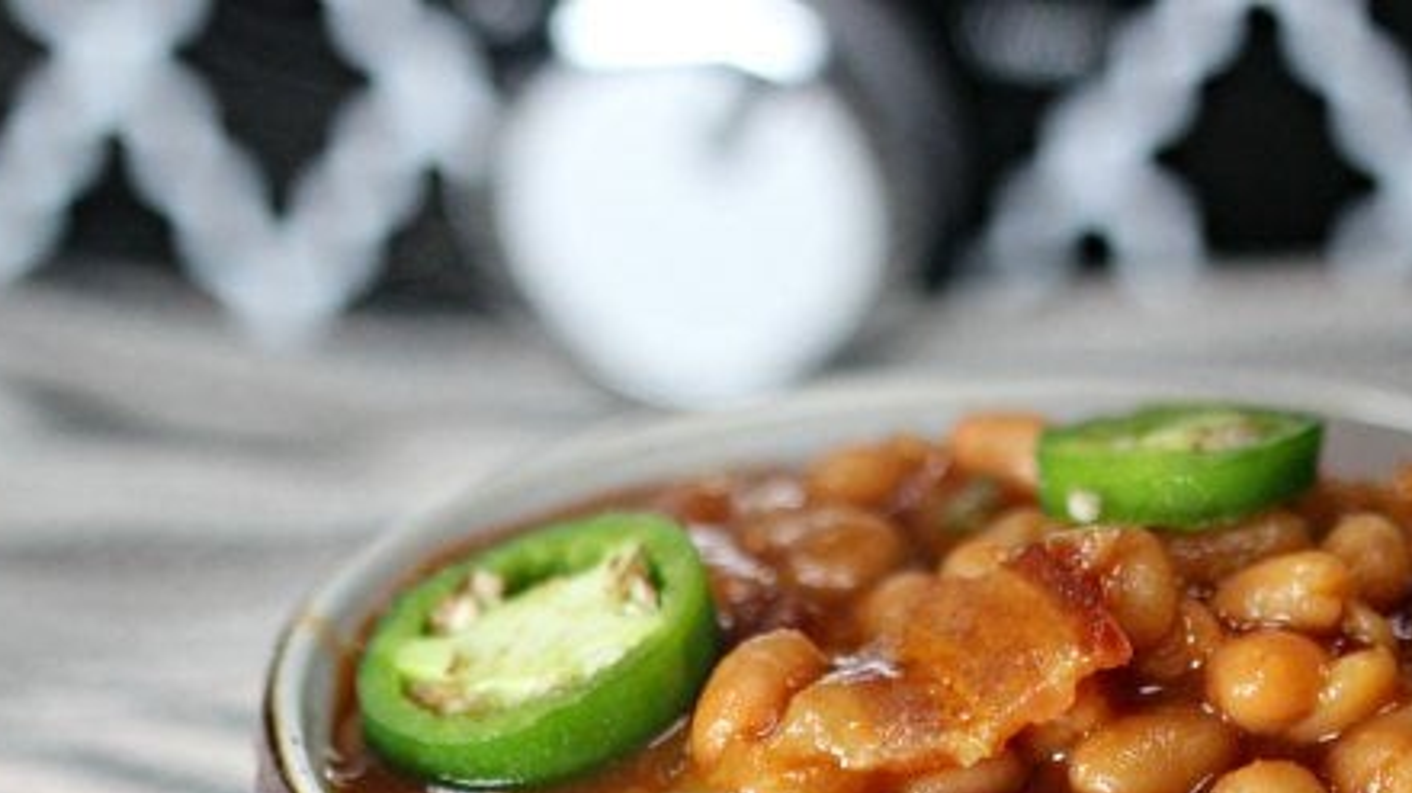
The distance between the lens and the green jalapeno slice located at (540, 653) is 0.324 metres.
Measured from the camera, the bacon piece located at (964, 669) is 0.304 metres away.
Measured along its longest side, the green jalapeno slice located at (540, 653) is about 0.028 metres.
